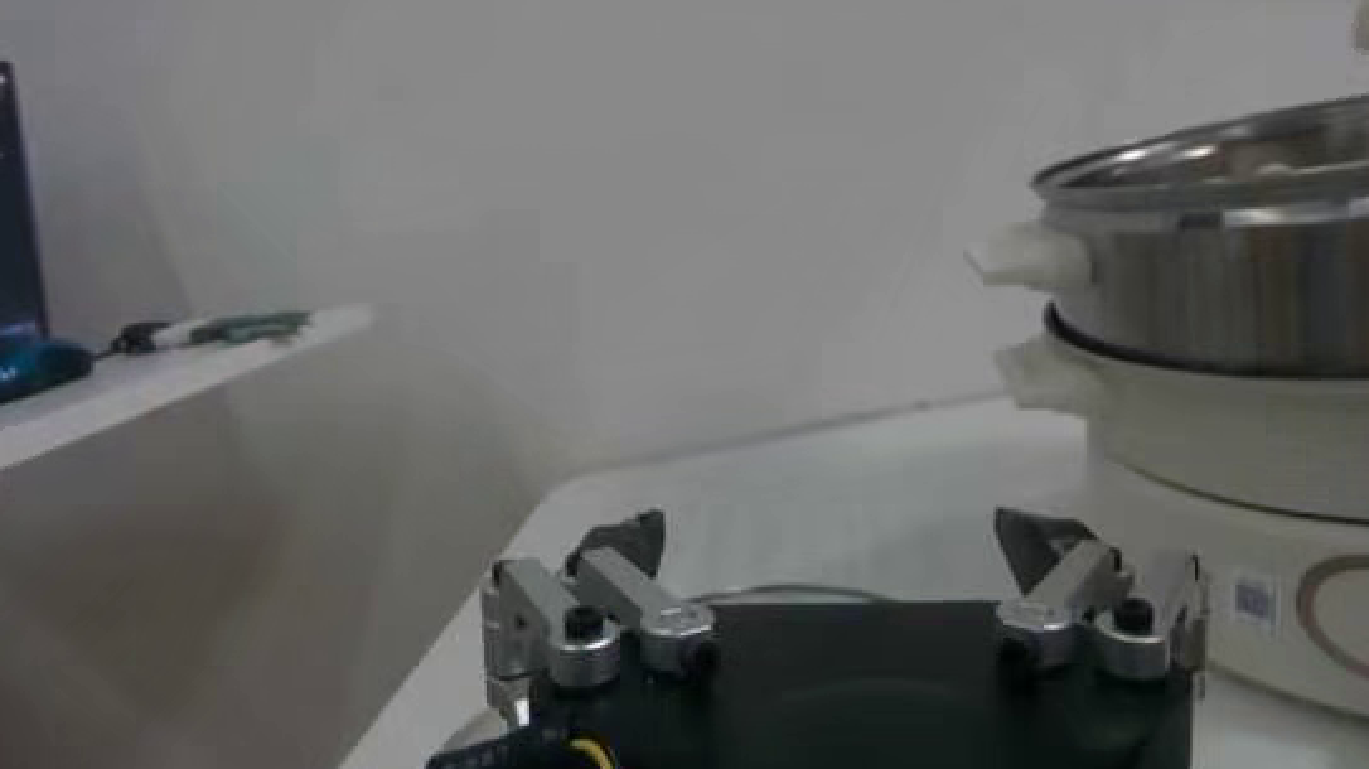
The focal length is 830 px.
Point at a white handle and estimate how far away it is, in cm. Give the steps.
Pixel: (1029, 255)
Endpoints: (969, 257), (1087, 257)
Apparent size = 1087 - 969 = 118 px
True size ≈ 5.5 cm
Distance = focal length × true size / apparent size = 830 × 5.5 / 118 = 38.7 cm
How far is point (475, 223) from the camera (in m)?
0.75
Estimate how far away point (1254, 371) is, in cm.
29.7
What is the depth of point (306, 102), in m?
0.73
